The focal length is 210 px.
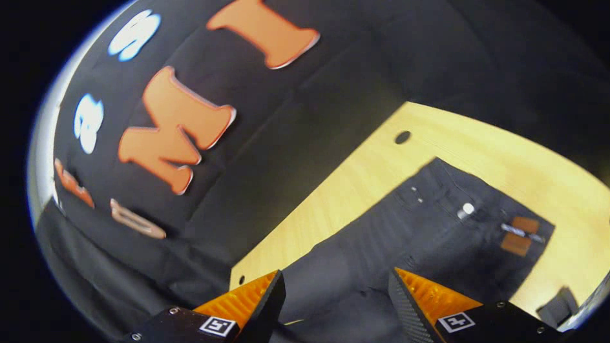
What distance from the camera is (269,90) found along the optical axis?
48.3cm

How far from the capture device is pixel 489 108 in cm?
41.8

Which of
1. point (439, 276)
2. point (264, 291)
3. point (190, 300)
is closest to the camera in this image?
point (264, 291)

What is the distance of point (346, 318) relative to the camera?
0.832 ft

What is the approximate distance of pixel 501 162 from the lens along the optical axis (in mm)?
242

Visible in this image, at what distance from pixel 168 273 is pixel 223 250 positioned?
0.40 metres

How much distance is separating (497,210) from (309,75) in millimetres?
523

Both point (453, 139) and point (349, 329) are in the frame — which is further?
point (453, 139)

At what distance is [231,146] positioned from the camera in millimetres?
542

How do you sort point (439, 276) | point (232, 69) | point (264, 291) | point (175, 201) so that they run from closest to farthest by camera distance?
1. point (264, 291)
2. point (439, 276)
3. point (232, 69)
4. point (175, 201)

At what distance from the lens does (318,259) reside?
0.43 meters

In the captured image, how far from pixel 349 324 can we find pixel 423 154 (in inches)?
16.77

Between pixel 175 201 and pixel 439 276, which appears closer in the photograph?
pixel 439 276

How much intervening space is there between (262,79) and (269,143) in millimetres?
199

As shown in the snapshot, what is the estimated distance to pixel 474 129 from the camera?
334 mm

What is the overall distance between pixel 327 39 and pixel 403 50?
0.24 m

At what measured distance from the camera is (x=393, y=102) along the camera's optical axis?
0.57 m

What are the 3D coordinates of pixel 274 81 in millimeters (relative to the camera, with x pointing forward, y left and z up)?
(473, 81, 258)

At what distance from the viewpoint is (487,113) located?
43.2 centimetres

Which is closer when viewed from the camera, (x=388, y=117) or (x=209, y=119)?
(x=209, y=119)

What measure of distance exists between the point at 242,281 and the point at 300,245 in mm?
377

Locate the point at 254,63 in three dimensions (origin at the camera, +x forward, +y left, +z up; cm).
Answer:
(43.5, 13.2, 30.1)

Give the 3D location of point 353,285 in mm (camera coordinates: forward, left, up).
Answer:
(310, -82, -230)
